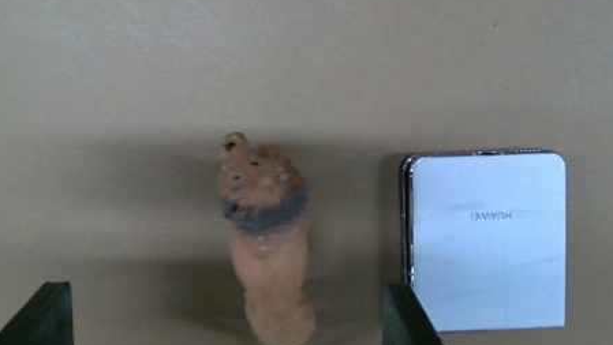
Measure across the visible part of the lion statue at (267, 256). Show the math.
Actual span ≈ 3.1 cm
Edges: (233, 263), (309, 248)
Span in pixels = √((309 - 233)² + (263 - 248)²) = 77 px
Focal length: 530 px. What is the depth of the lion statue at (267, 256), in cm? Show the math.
Depth = focal length × actual span / span in pixels = 530 × 3.1 / 77 = 21.3 cm
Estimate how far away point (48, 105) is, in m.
0.246
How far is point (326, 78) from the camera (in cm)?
25.5
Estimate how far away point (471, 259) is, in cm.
25.3
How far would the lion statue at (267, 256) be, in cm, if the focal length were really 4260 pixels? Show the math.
Depth = focal length × actual span / span in pixels = 4260 × 3.1 / 77 = 171.5 cm
